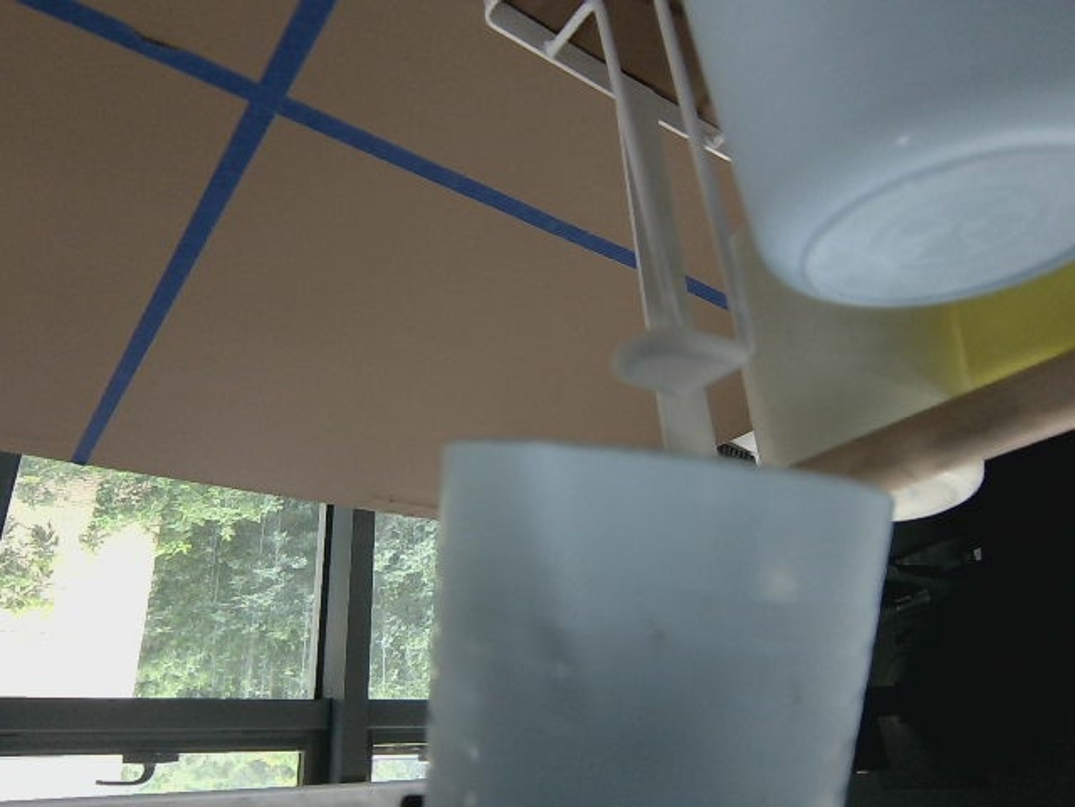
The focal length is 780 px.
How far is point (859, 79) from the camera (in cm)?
9.9
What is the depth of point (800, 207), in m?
0.110
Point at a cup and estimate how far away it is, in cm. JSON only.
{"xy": [659, 617], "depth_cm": 9.3}
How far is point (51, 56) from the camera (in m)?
0.258
